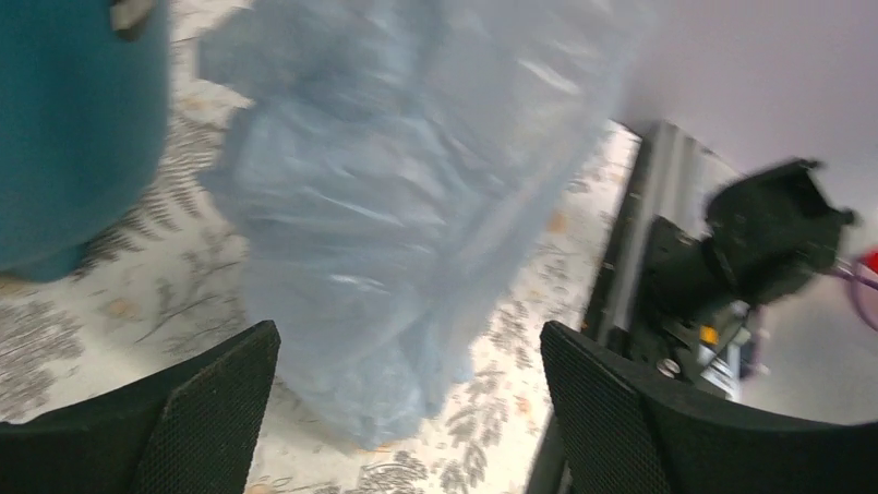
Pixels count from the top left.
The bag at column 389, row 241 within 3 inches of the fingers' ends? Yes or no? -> Yes
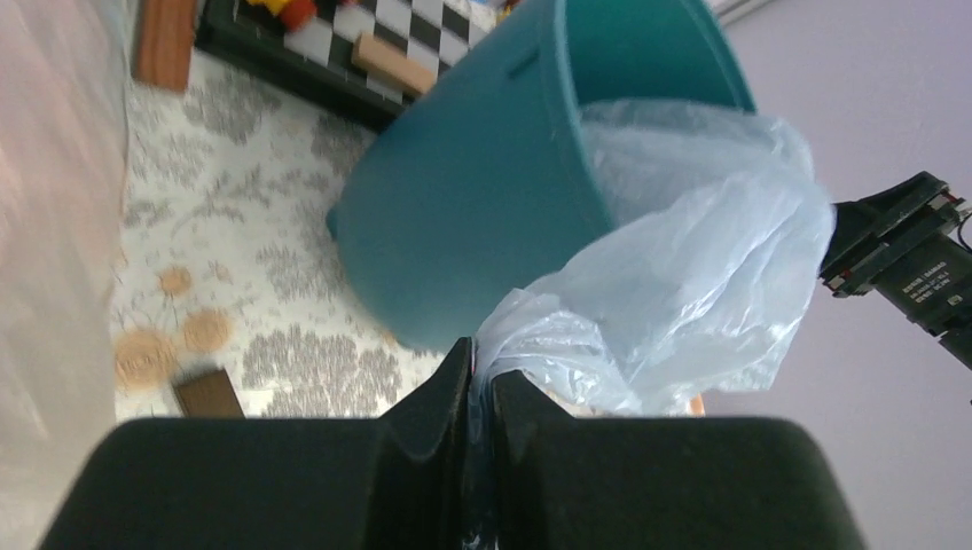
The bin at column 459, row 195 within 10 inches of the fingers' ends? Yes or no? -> Yes
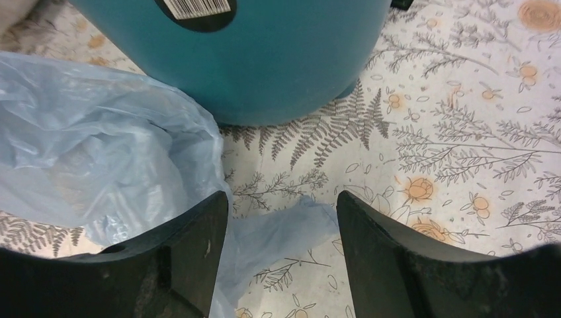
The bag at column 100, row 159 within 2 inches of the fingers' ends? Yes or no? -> No
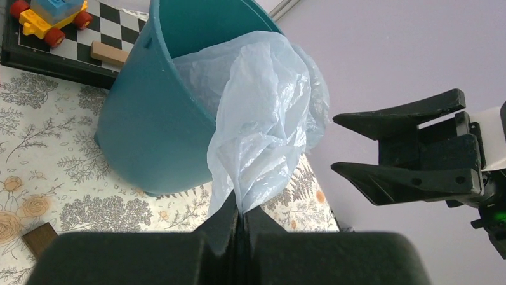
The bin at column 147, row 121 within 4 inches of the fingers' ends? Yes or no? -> No
